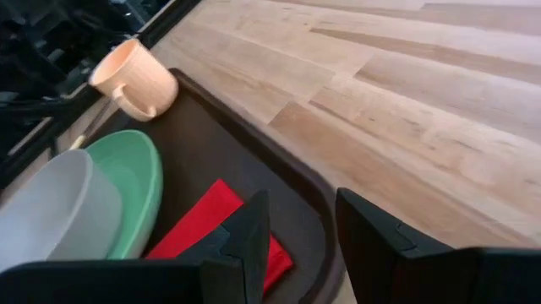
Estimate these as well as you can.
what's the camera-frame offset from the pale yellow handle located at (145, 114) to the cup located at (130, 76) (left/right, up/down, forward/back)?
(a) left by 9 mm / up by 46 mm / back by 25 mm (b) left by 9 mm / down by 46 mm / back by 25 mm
a
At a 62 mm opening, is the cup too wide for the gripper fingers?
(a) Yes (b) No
a
